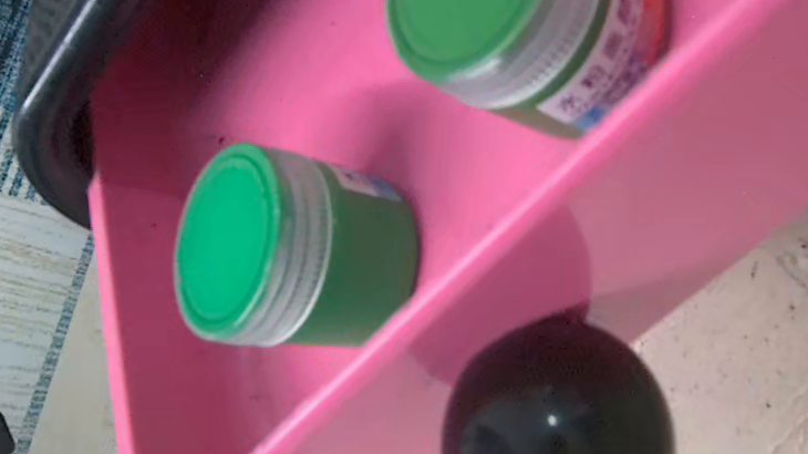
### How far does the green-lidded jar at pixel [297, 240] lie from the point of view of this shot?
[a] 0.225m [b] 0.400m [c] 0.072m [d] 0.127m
[d]

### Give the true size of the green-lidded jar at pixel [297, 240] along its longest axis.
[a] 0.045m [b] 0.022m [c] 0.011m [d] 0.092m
[a]

